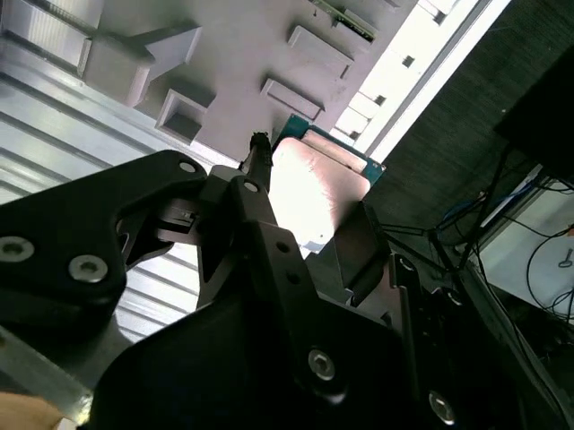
Out of the spot at 414,300 and the spot at 280,16, which one is the farther away? the spot at 280,16
Need depth of the spot at 557,154 from the camera. around 0.977 m
How far would I have to move to get from the spot at 143,294 to the spot at 242,302 in a straight line? around 0.431 m
Which is closer to where the photo was taken from, the spot at 143,294 or the spot at 435,146? the spot at 143,294
Tell me the distance from the viewpoint to the spot at 499,201. around 1.079 m
Tell me the distance from the camera to the spot at 242,302. around 0.080 m
